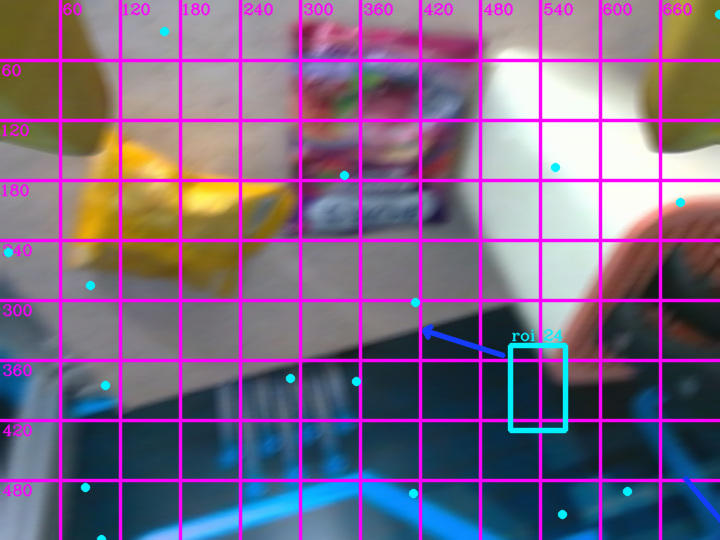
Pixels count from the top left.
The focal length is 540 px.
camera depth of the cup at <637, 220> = 24.8 cm.
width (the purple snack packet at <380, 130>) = 11.9 cm.
